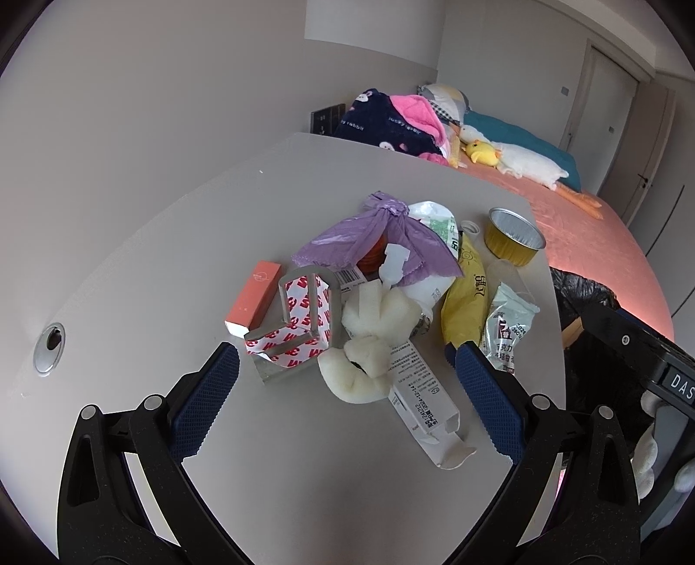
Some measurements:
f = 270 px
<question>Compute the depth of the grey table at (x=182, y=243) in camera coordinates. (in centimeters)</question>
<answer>24.8</answer>
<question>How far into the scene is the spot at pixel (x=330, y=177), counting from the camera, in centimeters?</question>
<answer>36.6</answer>
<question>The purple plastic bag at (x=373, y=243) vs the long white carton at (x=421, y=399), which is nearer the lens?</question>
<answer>long white carton</answer>
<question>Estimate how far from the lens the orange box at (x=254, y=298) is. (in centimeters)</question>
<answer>18.8</answer>
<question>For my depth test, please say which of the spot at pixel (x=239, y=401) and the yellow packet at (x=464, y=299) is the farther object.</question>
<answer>yellow packet at (x=464, y=299)</answer>
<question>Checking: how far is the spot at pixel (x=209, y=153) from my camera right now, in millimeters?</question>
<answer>323</answer>
